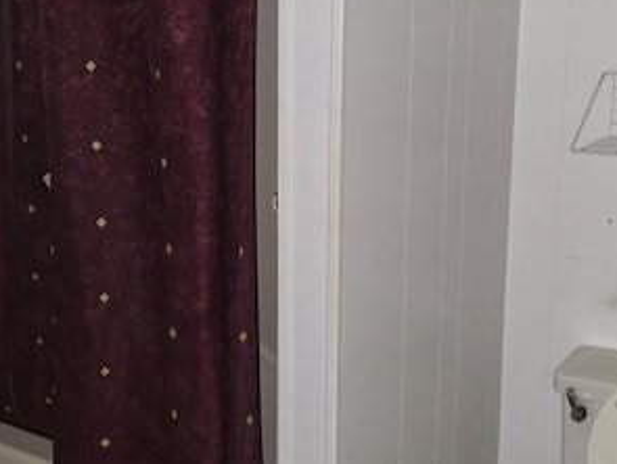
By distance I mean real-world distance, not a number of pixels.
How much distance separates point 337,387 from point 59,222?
817 millimetres

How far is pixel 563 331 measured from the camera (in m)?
2.30

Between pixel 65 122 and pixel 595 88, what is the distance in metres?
1.27

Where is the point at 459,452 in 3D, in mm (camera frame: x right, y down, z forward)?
(359, 531, 2157)

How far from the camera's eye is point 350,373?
1588 mm

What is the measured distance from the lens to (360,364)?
162cm

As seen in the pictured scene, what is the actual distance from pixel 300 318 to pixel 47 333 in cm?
100

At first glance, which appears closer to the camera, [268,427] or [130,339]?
[130,339]

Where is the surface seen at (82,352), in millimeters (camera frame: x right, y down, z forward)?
(-536, 284, 2008)

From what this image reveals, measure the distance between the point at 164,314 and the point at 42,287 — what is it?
19.7 inches

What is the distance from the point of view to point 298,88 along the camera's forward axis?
1.47m

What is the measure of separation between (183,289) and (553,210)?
1004 millimetres

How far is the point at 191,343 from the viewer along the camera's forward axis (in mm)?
1819

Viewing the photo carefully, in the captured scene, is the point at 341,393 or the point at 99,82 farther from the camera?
the point at 99,82

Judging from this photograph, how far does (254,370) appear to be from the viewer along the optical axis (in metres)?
1.83

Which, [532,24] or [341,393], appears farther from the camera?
[532,24]

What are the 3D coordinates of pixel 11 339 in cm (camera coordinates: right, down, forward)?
(-84, 30, 238)

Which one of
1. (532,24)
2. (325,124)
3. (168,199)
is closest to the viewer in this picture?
(325,124)

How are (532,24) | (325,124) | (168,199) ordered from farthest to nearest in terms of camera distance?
(532,24), (168,199), (325,124)

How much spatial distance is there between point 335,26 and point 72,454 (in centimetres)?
123

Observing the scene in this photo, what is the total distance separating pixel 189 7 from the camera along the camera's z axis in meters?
1.69

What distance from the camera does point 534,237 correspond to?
228cm

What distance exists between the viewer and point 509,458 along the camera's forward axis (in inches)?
96.0
